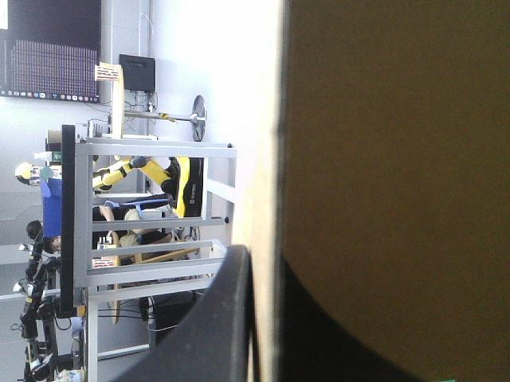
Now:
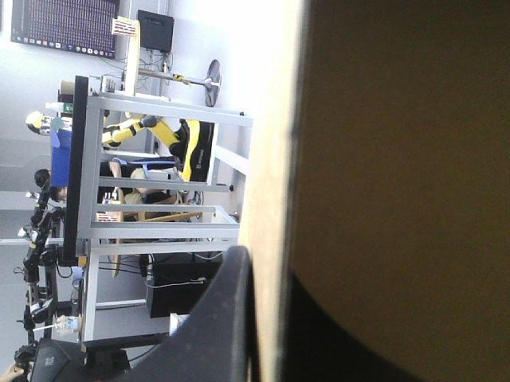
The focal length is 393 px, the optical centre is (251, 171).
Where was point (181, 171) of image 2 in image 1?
[175, 208]
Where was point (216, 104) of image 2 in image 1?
[203, 139]
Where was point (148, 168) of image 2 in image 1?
[141, 208]
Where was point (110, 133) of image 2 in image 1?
[100, 177]
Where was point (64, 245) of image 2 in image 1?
[61, 296]
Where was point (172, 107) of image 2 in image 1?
[160, 146]
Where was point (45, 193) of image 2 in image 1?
[38, 245]
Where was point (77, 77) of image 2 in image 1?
[64, 126]
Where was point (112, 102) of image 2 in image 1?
[100, 147]
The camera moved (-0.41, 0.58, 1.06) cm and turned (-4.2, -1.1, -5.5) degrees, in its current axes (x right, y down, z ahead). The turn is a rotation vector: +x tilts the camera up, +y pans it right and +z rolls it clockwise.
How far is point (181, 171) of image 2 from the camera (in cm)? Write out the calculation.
In image 1: (175, 208)
Lens distortion: small
Corrected for the turn = (175, 208) rotated by (4.2, 1.1, 5.5) degrees = (181, 172)
Disparity in y = 172 - 171 = 1 px, too small to triangulate
Estimated depth: about 367.3 cm
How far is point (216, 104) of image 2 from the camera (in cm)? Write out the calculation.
In image 1: (203, 139)
Lens distortion: small
Corrected for the turn = (203, 139) rotated by (4.2, 1.1, 5.5) degrees = (215, 106)
Disparity in y = 106 - 104 = 2 px, too small to triangulate
Estimated depth: about 352.1 cm
